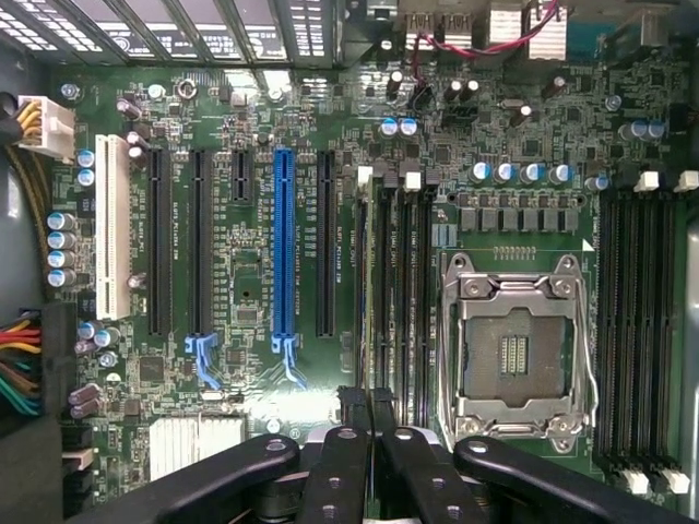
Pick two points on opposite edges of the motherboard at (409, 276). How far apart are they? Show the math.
True span ≈ 31.7 cm
Opposite edges: (56, 287), (683, 268)
Apparent span = √((683 − 56)² + (287 − 268)²) = 627 px
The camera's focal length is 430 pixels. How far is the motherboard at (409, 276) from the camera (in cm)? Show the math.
Depth = focal length × true span ÷ apparent span = 430 × 31.7 ÷ 627 = 21.7 cm
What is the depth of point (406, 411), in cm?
21.7
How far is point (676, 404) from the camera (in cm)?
22.2
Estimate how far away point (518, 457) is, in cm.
9.6
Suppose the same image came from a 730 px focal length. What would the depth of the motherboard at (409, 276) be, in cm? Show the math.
Depth = focal length × true span ÷ apparent span = 730 × 31.7 ÷ 627 = 36.9 cm
